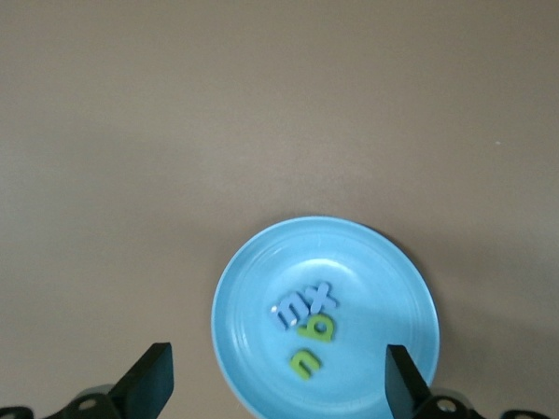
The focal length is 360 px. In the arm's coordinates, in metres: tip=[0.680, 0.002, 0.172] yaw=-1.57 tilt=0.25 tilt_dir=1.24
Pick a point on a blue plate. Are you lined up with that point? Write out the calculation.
Blue plate: at (318, 291)
Spot straight below the gripper: (334, 295)
Gap right in the picture ≈ -0.014 m
Gap up in the picture ≈ 0.004 m
Picture right, in the arm's axes = (cos(yaw), sin(yaw)) = (cos(-1.57), sin(-1.57)) = (0.001, -1.000)
Picture up, in the arm's axes = (-sin(yaw), cos(yaw)) = (1.000, 0.001)
Move = gap right × picture right + gap up × picture up = -0.014 × (0.001, -1.000) + 0.004 × (1.000, 0.001) = (0.004, 0.014) m
Goal = tip + move = (0.680, 0.002) + (0.004, 0.014) = (0.684, 0.016) m
Length of the move = √(0.004² + 0.014²) = 0.015 m
Lined up (within 0.02 m)? 0.015 < 0.02, so yes
